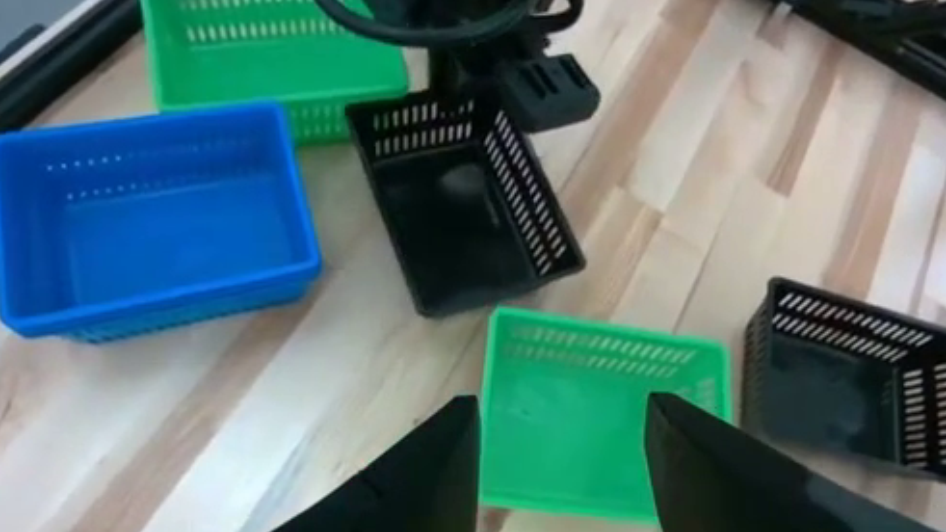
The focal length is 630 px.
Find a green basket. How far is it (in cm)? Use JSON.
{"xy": [573, 369], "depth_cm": 43.1}
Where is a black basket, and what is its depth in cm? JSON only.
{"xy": [856, 372], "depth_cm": 48.1}
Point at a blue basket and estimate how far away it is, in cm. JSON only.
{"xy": [149, 212], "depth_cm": 39.4}
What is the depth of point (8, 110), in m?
0.400
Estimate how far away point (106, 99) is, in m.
0.434
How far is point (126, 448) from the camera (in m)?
0.356
